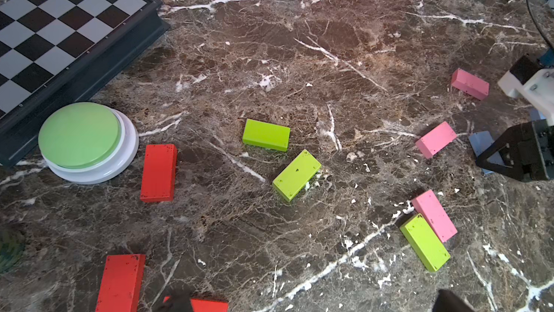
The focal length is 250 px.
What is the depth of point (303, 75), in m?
0.385
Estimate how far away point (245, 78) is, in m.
0.364
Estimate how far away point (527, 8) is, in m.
0.576
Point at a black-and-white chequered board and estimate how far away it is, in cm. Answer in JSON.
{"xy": [26, 40], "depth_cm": 28.1}
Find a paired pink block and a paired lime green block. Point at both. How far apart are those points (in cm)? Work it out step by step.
Paired pink block: at (465, 82), depth ~ 42.8 cm
Paired lime green block: at (423, 239), depth ~ 31.2 cm
Gap across the image ~ 25.1 cm
Depth gap = 42.8 - 31.2 = 11.6 cm
Straight-line distance = sqrt(gap across the image**2 + depth gap**2) = sqrt(25.1**2 + 11.6**2) = 27.7 cm
